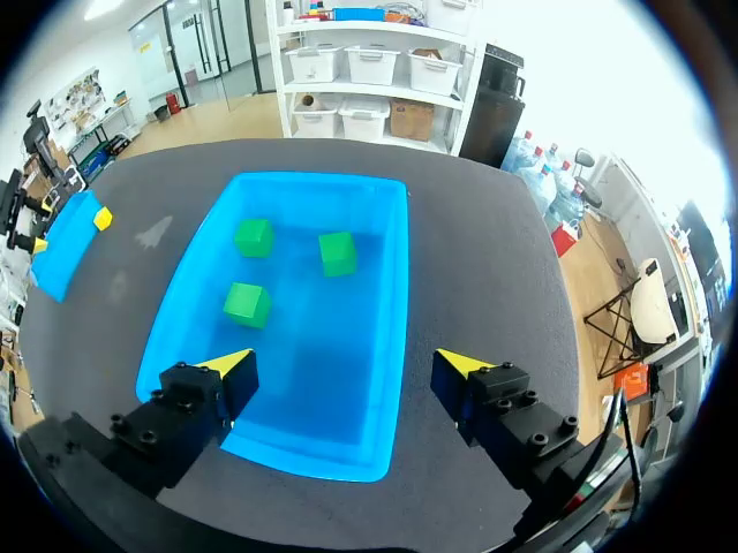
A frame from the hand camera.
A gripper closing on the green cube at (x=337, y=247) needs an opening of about 30 mm.
